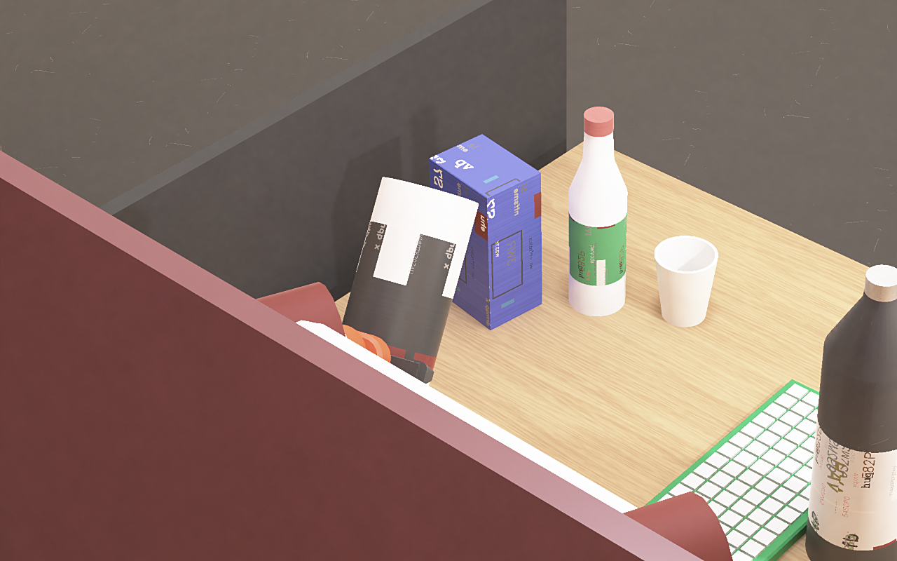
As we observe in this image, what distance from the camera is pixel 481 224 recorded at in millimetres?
2139

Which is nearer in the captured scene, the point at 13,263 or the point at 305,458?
the point at 305,458

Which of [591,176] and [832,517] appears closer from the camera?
[832,517]

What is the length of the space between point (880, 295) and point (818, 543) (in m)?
0.274

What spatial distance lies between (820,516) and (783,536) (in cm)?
6.2

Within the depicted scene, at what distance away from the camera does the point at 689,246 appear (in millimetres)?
2206

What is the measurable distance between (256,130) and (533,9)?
1.376 feet

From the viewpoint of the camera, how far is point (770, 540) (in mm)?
1924

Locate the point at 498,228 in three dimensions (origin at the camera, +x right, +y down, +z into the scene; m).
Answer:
(0.051, -0.053, 2.143)

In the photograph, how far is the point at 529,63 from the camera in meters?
2.429

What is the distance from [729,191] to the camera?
351.0cm

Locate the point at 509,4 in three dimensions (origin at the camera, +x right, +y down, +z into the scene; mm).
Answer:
(67, -307, 2355)

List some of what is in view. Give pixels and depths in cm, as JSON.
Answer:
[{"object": "bottle", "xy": [858, 432], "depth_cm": 179.8}, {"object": "box", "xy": [497, 231], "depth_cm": 214.3}]

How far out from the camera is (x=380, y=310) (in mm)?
1816

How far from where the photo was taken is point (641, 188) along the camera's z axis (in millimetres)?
2411

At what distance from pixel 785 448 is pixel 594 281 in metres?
0.291

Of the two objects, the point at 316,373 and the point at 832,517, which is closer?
the point at 316,373

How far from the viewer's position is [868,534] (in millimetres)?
1864
